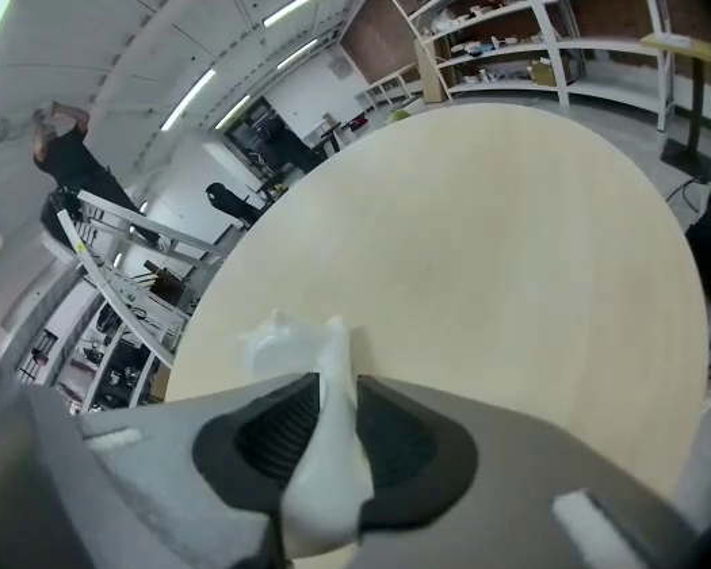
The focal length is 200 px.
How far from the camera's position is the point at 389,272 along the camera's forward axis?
7.25 inches

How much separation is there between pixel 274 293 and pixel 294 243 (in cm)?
11.0

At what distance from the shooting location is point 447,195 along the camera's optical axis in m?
0.195

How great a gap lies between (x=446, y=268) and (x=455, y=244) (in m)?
0.025

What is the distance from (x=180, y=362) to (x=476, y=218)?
614 mm

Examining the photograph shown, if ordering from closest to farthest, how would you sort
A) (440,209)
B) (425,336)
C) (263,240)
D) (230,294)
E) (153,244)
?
(425,336), (440,209), (230,294), (263,240), (153,244)

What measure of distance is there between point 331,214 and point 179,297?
16.786 feet

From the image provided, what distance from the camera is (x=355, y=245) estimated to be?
23.9 centimetres

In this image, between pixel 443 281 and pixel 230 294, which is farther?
pixel 230 294

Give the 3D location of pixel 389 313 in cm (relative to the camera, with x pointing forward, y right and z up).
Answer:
(15.9, 2.6, -2.3)

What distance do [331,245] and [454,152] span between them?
0.691ft

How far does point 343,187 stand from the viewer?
0.379 meters

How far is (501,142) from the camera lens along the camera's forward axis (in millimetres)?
187

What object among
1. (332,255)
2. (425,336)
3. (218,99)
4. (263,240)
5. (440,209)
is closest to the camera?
(425,336)

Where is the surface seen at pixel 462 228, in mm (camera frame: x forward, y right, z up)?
(162, 91, 47)

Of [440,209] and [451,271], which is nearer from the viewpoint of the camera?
[451,271]

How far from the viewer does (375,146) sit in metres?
0.420

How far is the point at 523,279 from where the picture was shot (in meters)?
0.111

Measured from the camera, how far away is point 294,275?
287mm

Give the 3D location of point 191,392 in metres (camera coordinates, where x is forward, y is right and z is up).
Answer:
(0.270, -0.279, -0.191)

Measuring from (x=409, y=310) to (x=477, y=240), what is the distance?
7.7cm

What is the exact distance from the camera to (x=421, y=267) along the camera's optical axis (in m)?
0.165

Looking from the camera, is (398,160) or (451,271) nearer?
(451,271)
